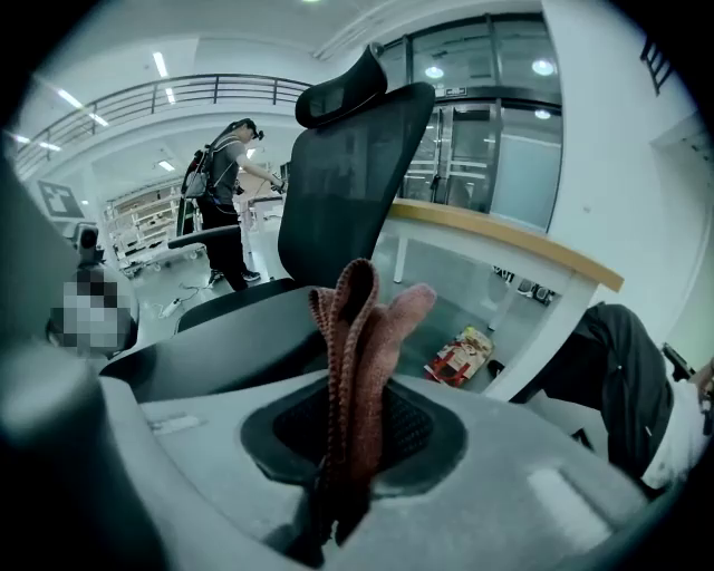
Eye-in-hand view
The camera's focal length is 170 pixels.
<question>Need depth of the red packet seen at (x=456, y=357) from the camera.</question>
<answer>About 27.6 inches</answer>
<question>what is distance between the red packet seen at (x=456, y=357) and the long white counter seen at (x=502, y=252)</question>
<answer>About 26.3 inches</answer>
<question>Which is closer to the camera if you compare the long white counter seen at (x=502, y=252) and the spot at pixel (x=431, y=278)?</question>
<answer>The long white counter seen at (x=502, y=252)</answer>
